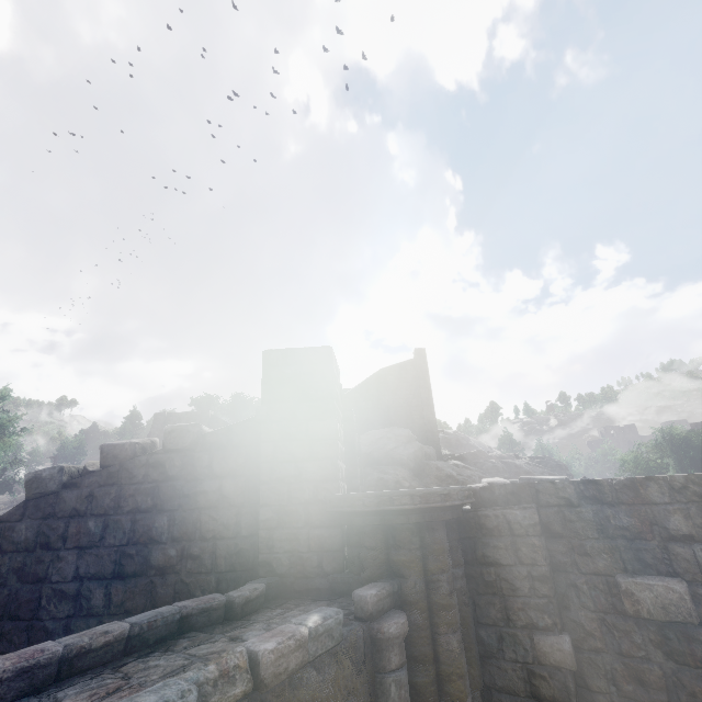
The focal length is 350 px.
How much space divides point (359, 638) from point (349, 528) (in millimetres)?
1643

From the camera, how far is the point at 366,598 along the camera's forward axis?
4.06 m

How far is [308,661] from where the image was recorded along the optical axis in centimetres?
311

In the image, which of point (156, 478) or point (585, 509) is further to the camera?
point (156, 478)

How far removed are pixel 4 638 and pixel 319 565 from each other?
16.6 ft

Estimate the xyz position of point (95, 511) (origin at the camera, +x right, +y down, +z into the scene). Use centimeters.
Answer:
(-437, 275, 601)

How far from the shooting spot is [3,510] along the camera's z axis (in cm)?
3444

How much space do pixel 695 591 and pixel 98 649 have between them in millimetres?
6380

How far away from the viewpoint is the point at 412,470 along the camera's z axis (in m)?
30.3

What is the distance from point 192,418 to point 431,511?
3851 cm

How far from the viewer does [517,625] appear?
4680 mm

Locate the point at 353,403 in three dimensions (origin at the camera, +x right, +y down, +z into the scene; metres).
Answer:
(0.31, 5.86, 39.47)

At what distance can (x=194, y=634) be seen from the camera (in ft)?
12.9

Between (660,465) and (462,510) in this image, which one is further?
(660,465)

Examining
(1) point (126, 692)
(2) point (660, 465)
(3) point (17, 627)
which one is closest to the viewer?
(1) point (126, 692)

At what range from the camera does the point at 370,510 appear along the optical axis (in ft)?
15.7

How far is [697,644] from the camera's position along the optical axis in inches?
154

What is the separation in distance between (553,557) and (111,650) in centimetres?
535

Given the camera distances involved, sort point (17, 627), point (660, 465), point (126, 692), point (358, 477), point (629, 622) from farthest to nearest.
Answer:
point (660, 465) > point (358, 477) > point (17, 627) > point (629, 622) > point (126, 692)

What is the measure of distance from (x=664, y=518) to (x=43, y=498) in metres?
9.47

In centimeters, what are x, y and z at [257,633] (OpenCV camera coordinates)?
(-102, 309, 383)

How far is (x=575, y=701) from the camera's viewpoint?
13.7ft
